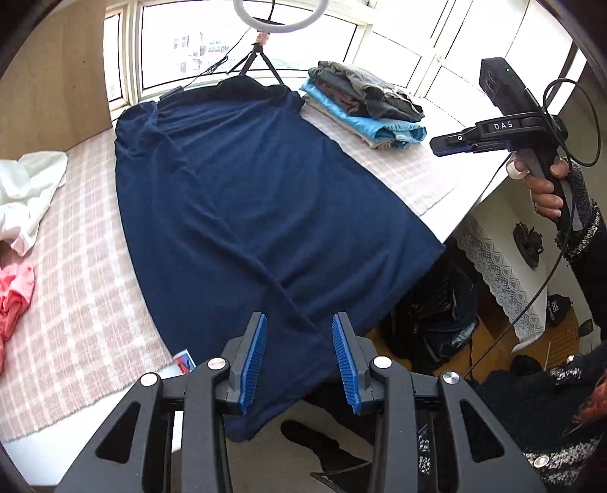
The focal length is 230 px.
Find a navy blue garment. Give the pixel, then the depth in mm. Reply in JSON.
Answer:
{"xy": [243, 212], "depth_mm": 356}

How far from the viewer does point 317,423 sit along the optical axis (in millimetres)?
868

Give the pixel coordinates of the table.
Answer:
(76,303)

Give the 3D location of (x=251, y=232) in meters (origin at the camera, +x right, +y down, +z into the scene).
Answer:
(-0.074, -0.036, 0.341)

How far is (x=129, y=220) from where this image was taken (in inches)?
11.75

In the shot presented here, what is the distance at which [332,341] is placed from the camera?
0.934 ft

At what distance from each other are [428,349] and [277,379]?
2.507 ft

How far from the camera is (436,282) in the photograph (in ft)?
2.658

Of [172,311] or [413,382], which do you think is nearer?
[413,382]

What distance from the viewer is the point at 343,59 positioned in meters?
0.821

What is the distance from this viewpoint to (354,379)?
0.243 feet

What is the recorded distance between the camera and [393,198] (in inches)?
18.44

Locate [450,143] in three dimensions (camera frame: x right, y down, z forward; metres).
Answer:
(0.148, -0.112, 0.177)

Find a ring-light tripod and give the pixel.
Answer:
(257, 48)

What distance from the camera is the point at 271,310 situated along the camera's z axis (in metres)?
0.281

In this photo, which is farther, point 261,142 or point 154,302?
point 261,142

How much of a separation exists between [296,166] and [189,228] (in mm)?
245

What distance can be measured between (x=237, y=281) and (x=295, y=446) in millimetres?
993

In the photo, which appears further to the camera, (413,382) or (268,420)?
(268,420)

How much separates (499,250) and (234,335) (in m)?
1.083
